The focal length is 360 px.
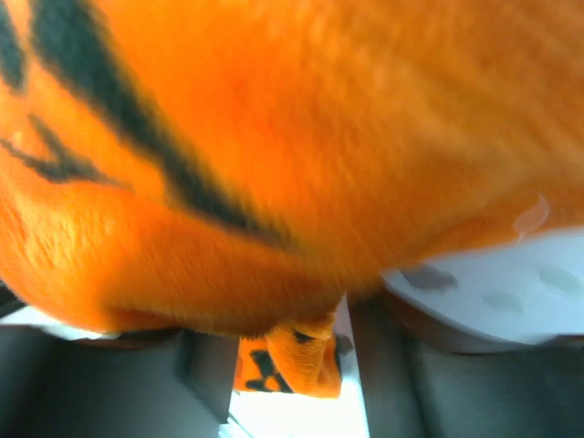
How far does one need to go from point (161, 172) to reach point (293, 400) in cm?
19.9

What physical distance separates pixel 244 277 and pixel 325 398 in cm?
13.1

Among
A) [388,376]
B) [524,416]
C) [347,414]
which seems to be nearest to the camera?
[524,416]

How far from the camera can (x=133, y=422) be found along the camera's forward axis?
4.6cm

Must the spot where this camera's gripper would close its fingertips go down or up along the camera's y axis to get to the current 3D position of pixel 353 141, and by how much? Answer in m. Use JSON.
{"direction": "up", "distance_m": 0.036}

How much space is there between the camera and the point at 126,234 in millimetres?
78

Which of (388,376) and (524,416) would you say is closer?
(524,416)

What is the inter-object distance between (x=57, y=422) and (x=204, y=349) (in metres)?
0.037

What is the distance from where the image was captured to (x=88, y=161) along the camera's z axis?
0.266ft

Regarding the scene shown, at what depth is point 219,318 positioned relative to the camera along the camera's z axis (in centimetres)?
8.2

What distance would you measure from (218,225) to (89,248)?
0.029 metres

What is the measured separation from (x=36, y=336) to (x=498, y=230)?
0.334 feet

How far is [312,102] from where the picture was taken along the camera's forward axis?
7.5cm

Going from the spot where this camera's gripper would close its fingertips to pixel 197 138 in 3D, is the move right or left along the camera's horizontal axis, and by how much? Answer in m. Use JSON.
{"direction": "left", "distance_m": 0.020}

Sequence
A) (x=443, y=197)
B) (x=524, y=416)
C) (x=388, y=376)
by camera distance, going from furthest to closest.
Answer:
(x=443, y=197), (x=388, y=376), (x=524, y=416)

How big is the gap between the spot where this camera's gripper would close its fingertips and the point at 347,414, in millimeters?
102

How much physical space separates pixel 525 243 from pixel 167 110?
10.0 cm

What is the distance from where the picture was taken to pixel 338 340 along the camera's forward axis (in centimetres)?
17.2

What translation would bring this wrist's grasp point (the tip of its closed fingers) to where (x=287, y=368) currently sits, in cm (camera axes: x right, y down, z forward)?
(-0.3, 4.3, 0.3)

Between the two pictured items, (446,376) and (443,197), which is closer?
(446,376)

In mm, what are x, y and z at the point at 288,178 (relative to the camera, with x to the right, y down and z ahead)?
(-2, -10, 76)

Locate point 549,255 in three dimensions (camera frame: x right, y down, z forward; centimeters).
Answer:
(6.9, 0.8, 9.8)

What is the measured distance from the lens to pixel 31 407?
30 millimetres

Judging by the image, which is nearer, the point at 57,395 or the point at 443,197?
the point at 57,395

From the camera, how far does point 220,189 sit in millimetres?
77

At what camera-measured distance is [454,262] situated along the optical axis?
0.388ft

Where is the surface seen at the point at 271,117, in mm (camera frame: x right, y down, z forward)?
(-6, -22, 75)
